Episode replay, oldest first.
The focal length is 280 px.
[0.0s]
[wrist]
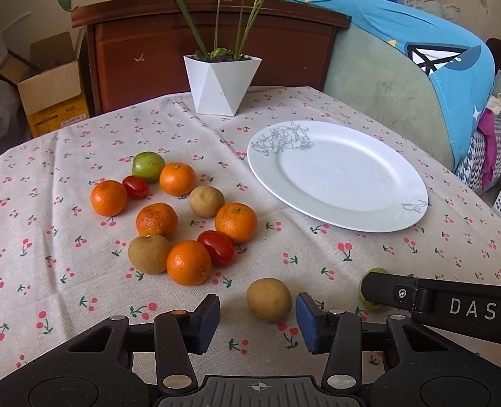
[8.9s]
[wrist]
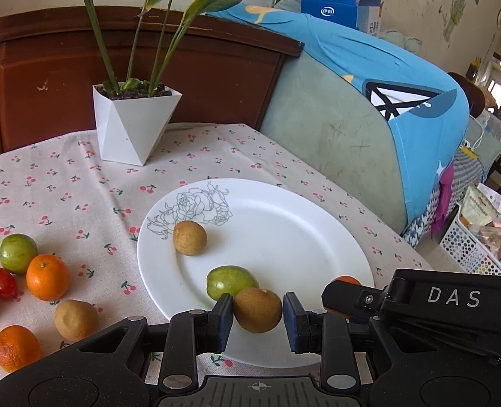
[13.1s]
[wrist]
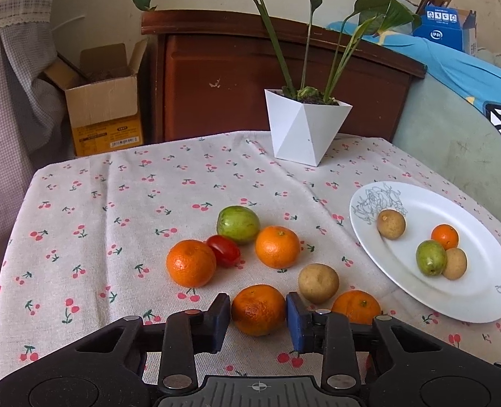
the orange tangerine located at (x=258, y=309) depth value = 14.0 cm
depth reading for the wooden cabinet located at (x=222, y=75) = 33.6 cm
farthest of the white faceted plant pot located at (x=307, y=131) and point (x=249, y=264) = the white faceted plant pot located at (x=307, y=131)
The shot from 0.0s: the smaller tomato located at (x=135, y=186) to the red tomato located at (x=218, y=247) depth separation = 4.5 cm
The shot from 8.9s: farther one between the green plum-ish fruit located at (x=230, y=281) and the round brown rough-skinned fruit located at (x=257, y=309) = the green plum-ish fruit
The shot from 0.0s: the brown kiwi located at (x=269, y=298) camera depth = 15.6 cm
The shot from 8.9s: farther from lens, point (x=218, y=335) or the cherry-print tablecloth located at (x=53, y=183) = the cherry-print tablecloth located at (x=53, y=183)
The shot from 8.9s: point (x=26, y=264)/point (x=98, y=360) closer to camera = point (x=98, y=360)
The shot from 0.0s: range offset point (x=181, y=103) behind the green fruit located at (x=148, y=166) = 17.7 cm
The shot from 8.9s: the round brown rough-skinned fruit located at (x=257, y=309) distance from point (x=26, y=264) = 16.4 cm
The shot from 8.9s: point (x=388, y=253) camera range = 29.5 cm
